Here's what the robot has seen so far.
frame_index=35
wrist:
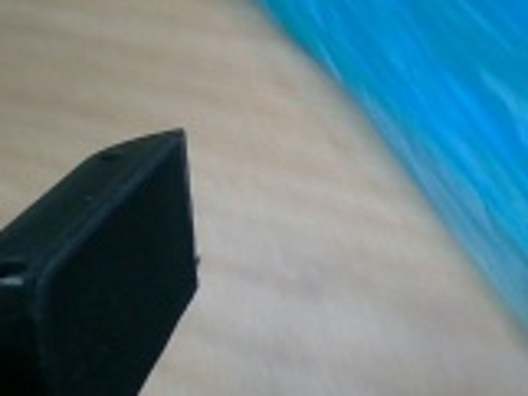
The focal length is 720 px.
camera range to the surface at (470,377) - 13.6 cm
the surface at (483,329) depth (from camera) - 14.1 cm
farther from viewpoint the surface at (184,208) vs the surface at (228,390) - the surface at (228,390)
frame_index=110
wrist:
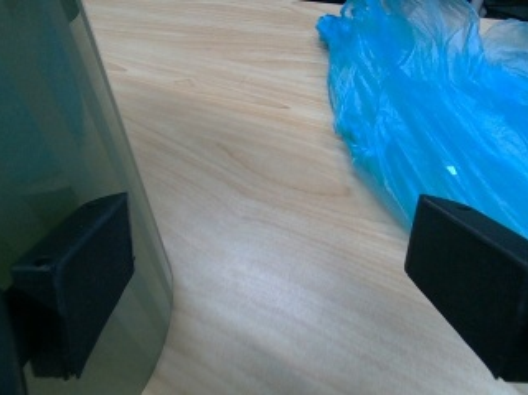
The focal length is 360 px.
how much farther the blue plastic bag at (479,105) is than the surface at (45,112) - 15.3 cm
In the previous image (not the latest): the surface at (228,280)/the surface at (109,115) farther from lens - the surface at (109,115)
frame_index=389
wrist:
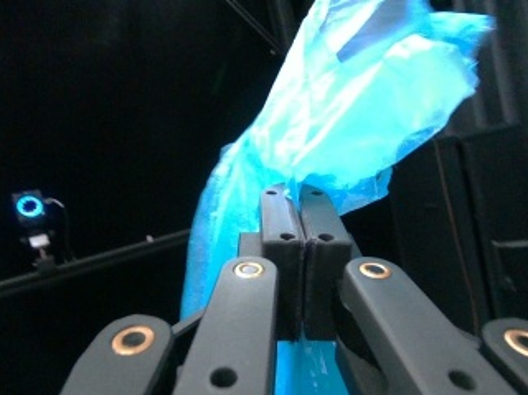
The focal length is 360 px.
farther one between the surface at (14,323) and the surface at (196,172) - the surface at (196,172)
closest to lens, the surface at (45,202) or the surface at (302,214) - the surface at (302,214)
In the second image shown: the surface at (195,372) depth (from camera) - 15.1 cm
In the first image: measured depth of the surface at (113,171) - 8.9 cm
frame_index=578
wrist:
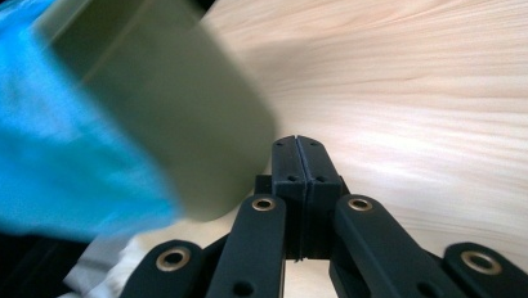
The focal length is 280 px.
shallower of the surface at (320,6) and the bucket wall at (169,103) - the bucket wall at (169,103)
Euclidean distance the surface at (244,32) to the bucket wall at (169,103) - 35.4 cm
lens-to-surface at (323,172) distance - 8.4 cm
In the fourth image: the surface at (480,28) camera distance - 21.8 cm
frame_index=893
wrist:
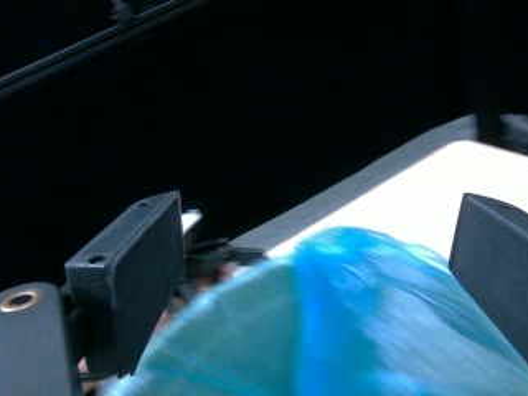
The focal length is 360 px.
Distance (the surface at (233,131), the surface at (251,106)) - 10.2 cm
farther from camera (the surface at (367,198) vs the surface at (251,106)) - the surface at (251,106)
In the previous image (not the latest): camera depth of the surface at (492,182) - 16.1 cm
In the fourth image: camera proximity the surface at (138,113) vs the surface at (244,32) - the surface at (138,113)
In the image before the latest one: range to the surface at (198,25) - 21.2 cm
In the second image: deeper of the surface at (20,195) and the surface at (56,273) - the surface at (20,195)
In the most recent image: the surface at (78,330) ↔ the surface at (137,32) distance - 105.9 cm
